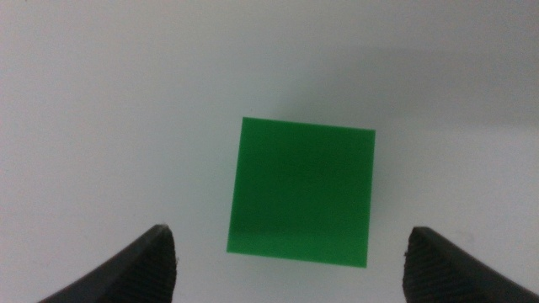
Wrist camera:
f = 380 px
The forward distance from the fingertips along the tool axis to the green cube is two centimetres.
